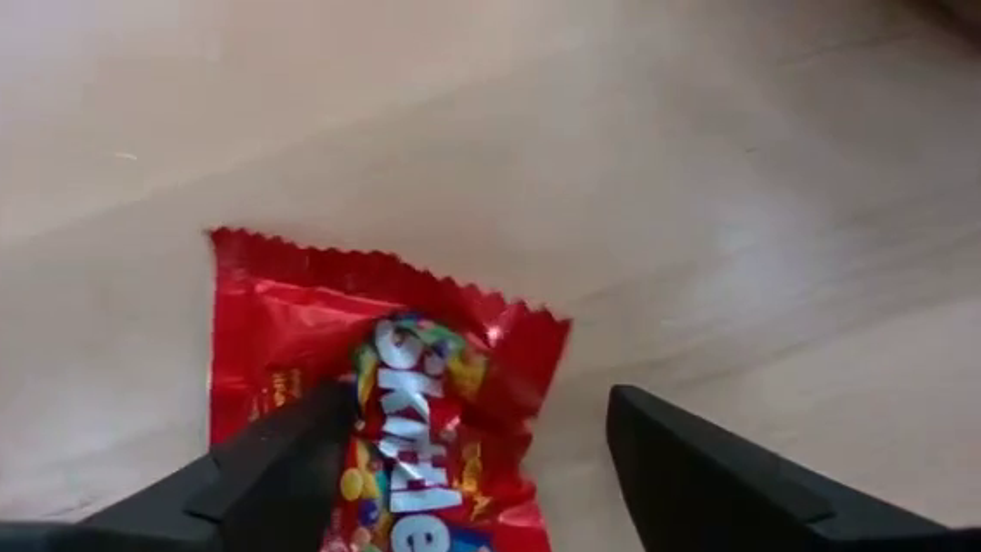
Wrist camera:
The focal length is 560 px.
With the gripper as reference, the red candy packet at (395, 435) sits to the left.
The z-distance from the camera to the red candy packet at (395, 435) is 10.0 cm.
